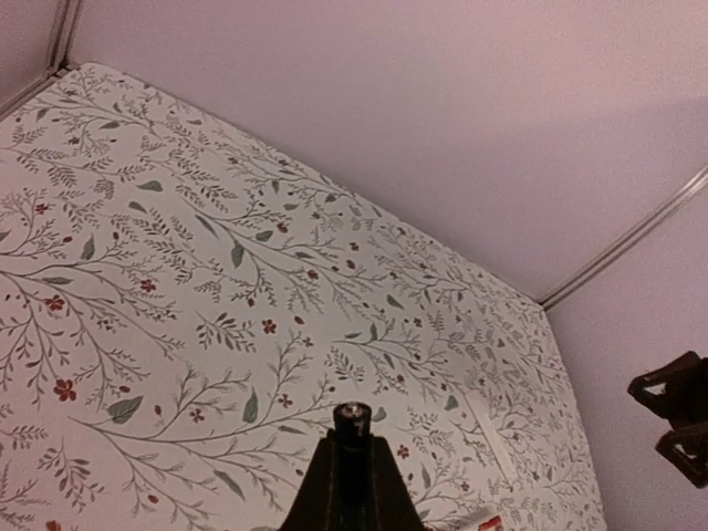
range to the spot at pixel <43, 277> (millimeters): 249
the spot at pixel <527, 454> depth from viewpoint (millimeters): 489
lens-to-spot at pixel <479, 435> distance (millimeters): 456
greater camera distance (the spot at pixel <54, 85>, the spot at pixel <491, 59>): spot at pixel <491, 59>
